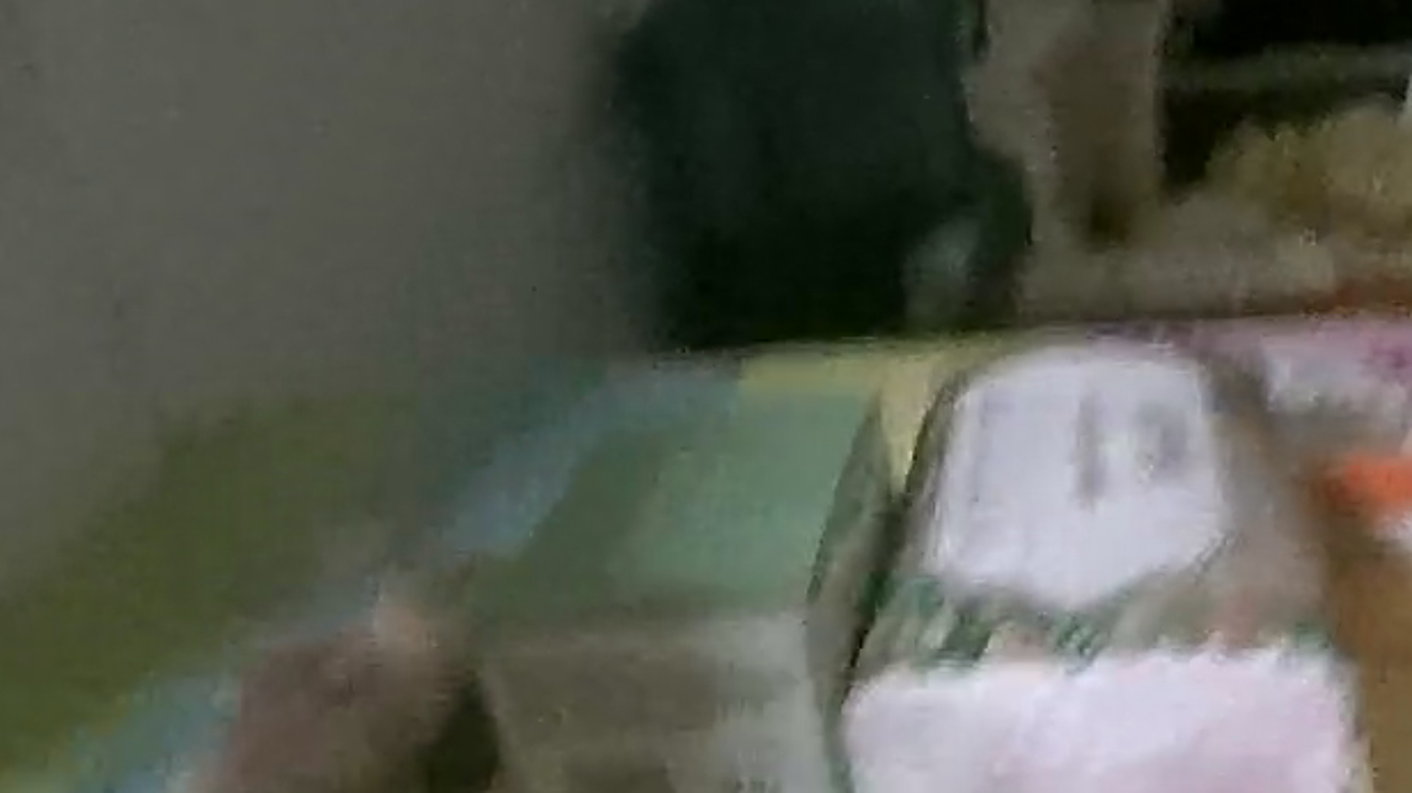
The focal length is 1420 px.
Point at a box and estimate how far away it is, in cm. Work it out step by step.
Location: (659, 647)
Endpoints: (478, 638), (849, 652)
Size in the image = √((849 - 478)² + (652 - 638)²) = 371 px
True size ≈ 6.7 cm
Distance from the camera = focal length × true size / size in the image = 1420 × 6.7 / 371 = 25.6 cm
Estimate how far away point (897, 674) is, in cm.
22.6
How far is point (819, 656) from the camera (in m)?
0.237
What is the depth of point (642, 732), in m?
0.253
